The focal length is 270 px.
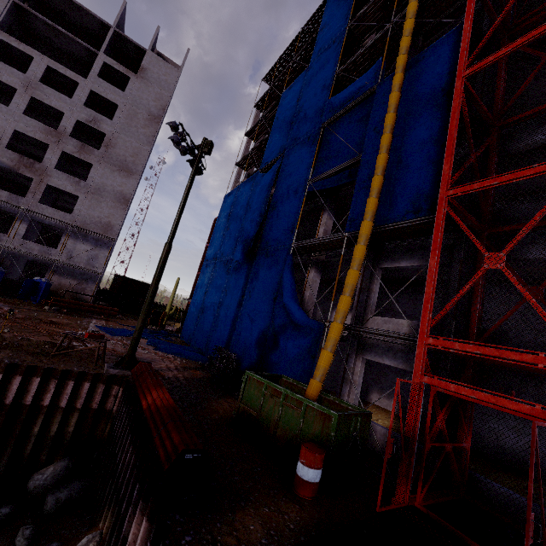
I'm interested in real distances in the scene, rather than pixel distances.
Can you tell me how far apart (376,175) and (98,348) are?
1327 centimetres

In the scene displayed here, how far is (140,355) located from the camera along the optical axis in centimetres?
1527

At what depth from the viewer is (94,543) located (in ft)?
20.0

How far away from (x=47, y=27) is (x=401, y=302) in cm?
4492

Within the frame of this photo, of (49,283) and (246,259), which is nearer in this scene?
(246,259)

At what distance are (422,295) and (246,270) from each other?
10912mm

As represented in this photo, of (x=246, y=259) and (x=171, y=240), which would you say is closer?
(x=171, y=240)

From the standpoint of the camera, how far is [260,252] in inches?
720

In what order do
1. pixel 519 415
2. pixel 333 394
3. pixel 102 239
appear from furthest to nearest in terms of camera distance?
pixel 102 239 → pixel 333 394 → pixel 519 415

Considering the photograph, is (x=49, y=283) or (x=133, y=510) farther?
(x=49, y=283)

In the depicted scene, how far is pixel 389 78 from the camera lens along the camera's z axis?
12.9 metres

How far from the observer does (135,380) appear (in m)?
9.39

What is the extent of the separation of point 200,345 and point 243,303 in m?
6.69

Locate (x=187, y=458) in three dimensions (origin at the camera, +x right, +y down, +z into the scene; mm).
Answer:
(-1535, 3321, 4887)

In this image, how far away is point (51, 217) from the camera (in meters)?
27.1

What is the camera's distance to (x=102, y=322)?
955 inches

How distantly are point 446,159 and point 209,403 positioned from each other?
36.7ft

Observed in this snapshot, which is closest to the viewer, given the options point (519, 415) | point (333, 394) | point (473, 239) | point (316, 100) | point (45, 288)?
point (519, 415)

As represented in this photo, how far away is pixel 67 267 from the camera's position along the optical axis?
2906 cm

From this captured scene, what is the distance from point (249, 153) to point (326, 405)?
2631 cm

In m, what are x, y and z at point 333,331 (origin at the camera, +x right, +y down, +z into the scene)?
(2.04, 1.95, 9.12)

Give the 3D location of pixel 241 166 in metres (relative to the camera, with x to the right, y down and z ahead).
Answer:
(-3.58, -12.21, 31.38)

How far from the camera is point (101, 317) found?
2778 cm
